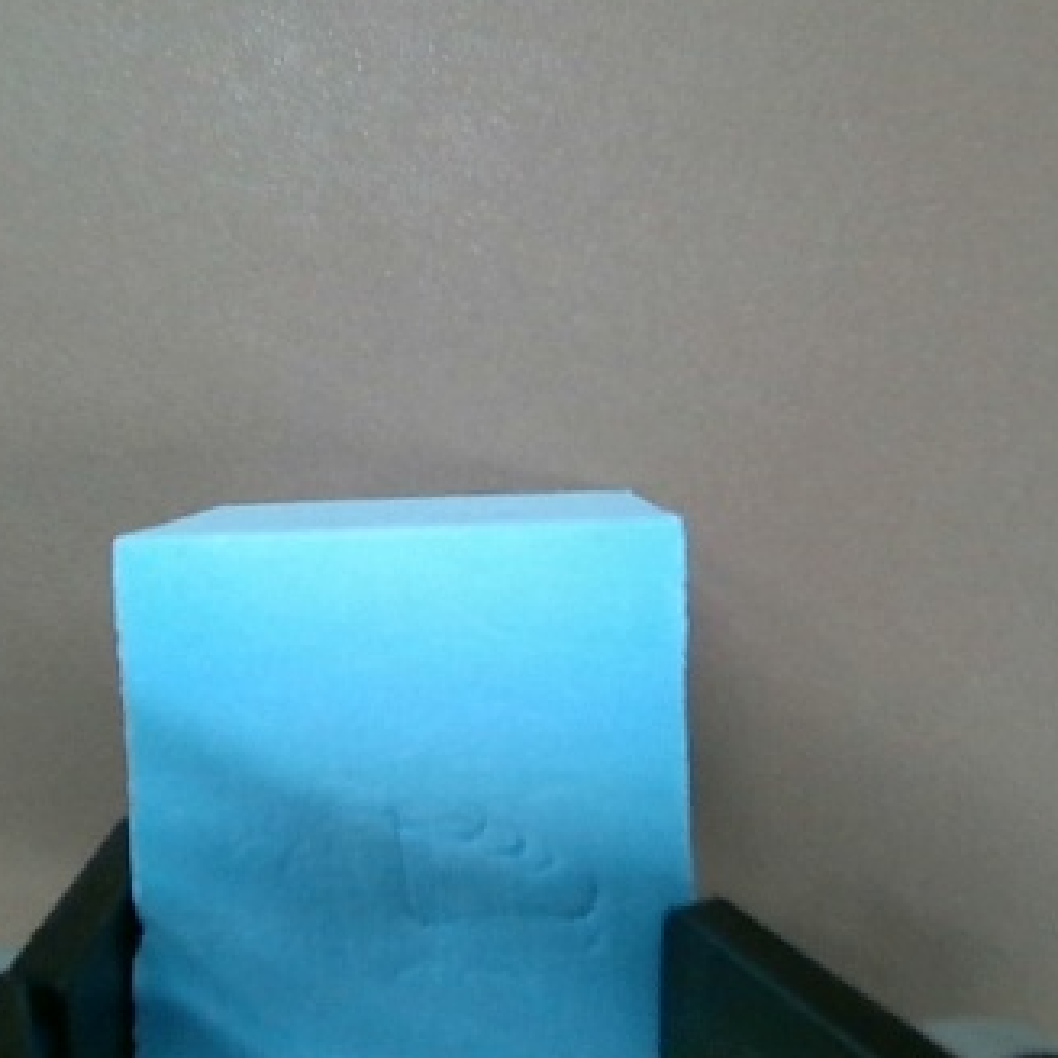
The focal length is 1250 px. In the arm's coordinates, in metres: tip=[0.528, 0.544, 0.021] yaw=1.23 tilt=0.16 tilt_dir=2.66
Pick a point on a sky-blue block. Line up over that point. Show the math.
Sky-blue block: at (404, 711)
Going straight down, the gripper lands at: (448, 878)
Gap right in the picture ~ -0.003 m
Gap up in the picture ~ 0.027 m
Picture right, in the arm's axes = (cos(yaw), sin(yaw)) = (cos(1.23), sin(1.23)) = (0.334, 0.942)
Picture up, in the arm's axes = (-sin(yaw), cos(yaw)) = (-0.942, 0.334)
Move = gap right * picture right + gap up * picture up = -0.003 * (0.334, 0.942) + 0.027 * (-0.942, 0.334) = (-0.026, 0.006) m
Goal = tip + move = (0.528, 0.544) + (-0.026, 0.006) = (0.502, 0.550) m
Length of the move = sqrt((-0.026)**2 + 0.006**2) = 0.027 m
Lined up to begin with (within 0.02 m)? 0.027 >= 0.02, so no
